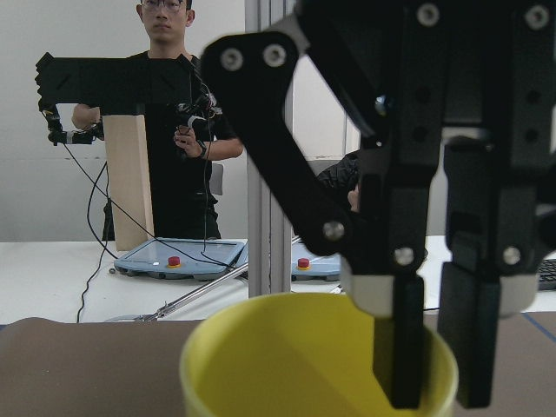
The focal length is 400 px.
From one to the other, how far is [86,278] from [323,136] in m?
1.743

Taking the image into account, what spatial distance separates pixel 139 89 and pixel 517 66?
1123 millimetres

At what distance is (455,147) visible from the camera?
0.139 m

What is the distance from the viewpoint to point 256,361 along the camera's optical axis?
13.6cm

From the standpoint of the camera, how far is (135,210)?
1.185 metres

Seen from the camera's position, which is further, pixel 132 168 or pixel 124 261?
pixel 132 168

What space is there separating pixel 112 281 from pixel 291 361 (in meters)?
0.962

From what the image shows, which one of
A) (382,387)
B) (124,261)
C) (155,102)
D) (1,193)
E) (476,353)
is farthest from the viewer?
(1,193)

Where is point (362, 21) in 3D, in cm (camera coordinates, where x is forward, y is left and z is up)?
(11.7, -2.4, 5.5)

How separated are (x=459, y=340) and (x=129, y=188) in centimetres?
115.1

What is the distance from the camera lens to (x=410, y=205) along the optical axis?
11.8 cm

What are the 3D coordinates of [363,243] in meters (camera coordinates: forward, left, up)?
(0.124, -0.026, -0.010)

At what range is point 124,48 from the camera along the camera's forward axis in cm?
226.2

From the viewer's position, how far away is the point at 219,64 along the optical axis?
0.374 feet

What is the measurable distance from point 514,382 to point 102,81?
1.115 m

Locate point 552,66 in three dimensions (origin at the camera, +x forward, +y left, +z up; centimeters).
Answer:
(11.2, -7.7, 4.0)

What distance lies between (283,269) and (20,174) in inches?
94.05

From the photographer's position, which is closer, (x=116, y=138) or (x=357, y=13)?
(x=357, y=13)

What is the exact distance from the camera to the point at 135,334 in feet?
1.905

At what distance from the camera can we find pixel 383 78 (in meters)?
0.119

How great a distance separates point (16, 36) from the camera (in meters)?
2.206

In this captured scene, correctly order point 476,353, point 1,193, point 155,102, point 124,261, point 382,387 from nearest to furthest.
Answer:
point 382,387, point 476,353, point 124,261, point 155,102, point 1,193

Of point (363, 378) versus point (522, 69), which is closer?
point (522, 69)
